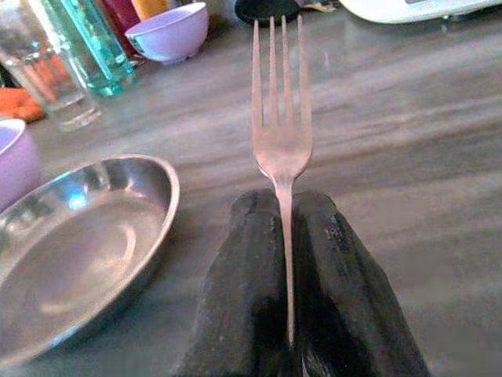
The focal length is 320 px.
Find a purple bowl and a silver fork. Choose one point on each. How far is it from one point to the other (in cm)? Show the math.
Purple bowl: at (169, 37), depth ≈ 46.1 cm
Silver fork: at (281, 145), depth ≈ 11.4 cm
Offset in the image plane ≈ 23.8 cm
Depth offset = 46.1 − 11.4 = 34.7 cm
Total distance = √(offset in the image plane² + depth offset²) = √(23.8² + 34.7²) = 42.1 cm
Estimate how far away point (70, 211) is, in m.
0.23
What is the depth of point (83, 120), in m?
0.41
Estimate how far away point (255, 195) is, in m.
0.09
